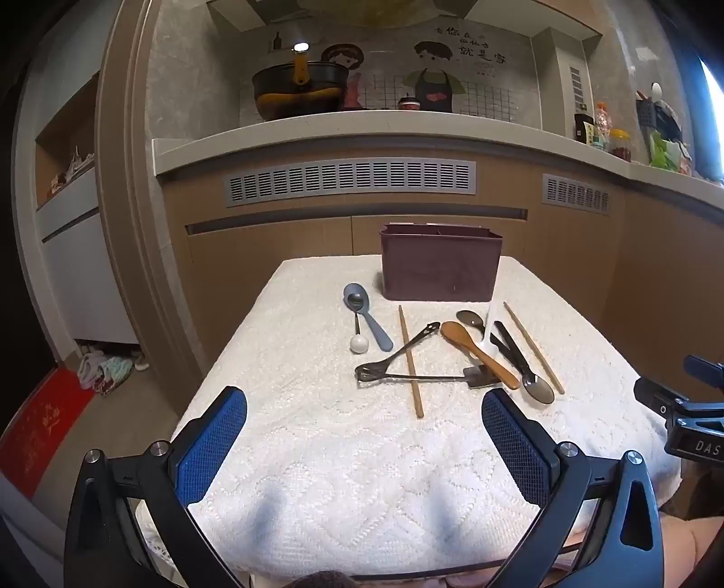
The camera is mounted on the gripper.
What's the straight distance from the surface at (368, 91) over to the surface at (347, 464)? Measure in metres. Around 1.230 metres.
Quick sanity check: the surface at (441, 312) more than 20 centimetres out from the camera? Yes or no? Yes.
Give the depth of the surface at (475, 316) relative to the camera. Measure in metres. Around 0.376 metres.
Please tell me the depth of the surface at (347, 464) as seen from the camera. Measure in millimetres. Around 189 millimetres.
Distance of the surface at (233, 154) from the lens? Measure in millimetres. Around 532 millimetres.
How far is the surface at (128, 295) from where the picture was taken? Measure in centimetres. Around 55.4 centimetres.
